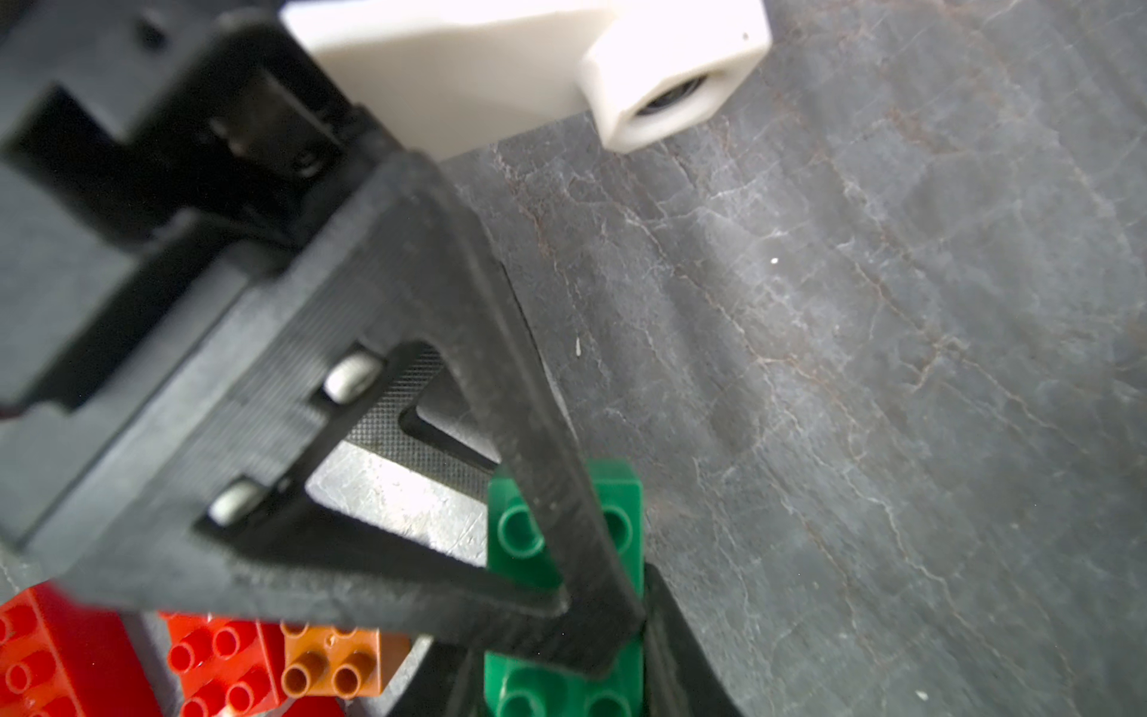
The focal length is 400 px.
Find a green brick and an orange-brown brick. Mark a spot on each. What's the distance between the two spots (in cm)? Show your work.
Green brick: pixel (527, 691), depth ≈ 7.5 cm
Orange-brown brick: pixel (344, 663), depth ≈ 12.3 cm
Offset across the image ≈ 6.7 cm
Depth offset = 12.3 - 7.5 = 4.8 cm
Distance = √(offset across the image² + depth offset²) = √(6.7² + 4.8²) = 8.2 cm
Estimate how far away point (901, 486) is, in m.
0.131
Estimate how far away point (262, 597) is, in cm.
5.6
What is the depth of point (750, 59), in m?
0.083
